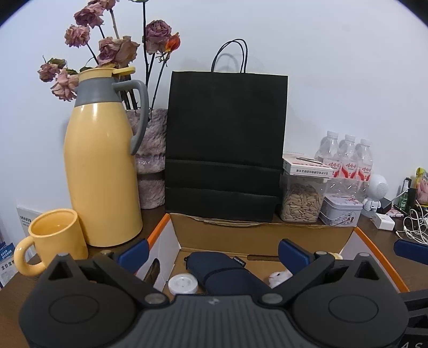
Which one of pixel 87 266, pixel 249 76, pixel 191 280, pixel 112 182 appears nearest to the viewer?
pixel 87 266

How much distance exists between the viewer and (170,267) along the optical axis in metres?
0.28

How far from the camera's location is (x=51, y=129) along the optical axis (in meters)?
0.53

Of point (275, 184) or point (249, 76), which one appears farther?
point (275, 184)

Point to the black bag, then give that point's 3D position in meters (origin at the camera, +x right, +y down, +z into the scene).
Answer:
[226, 150], at (0.025, -0.090, 0.414)

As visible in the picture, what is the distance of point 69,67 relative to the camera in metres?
0.45

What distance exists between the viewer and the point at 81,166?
0.869ft

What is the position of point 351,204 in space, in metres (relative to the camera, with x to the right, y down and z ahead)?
(0.342, 0.030, 0.408)

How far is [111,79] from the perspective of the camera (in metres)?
0.26

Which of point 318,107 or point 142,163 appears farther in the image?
point 318,107

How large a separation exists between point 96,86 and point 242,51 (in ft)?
1.14

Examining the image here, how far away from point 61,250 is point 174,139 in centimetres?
31.5

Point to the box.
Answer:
(262, 233)

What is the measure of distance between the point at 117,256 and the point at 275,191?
381 millimetres

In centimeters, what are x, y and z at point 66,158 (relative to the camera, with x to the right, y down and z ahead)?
(-25.2, -5.9, 26.5)

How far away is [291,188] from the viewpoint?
0.42 meters

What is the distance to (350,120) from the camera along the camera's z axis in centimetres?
45.4

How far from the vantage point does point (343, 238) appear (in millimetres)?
294

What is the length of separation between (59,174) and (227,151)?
64.6 centimetres
